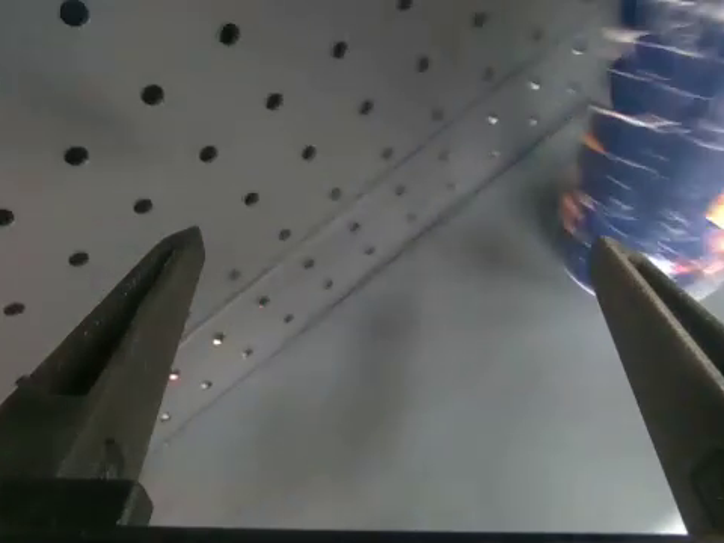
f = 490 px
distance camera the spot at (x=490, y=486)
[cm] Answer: 18.9 centimetres.
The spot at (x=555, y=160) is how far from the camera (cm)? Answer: 24.1 centimetres.
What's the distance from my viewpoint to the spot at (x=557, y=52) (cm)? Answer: 20.2 centimetres.
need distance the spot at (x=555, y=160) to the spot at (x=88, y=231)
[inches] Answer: 8.1 inches.
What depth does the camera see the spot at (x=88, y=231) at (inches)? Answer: 5.5 inches.
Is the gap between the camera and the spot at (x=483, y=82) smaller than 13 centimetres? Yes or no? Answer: No.
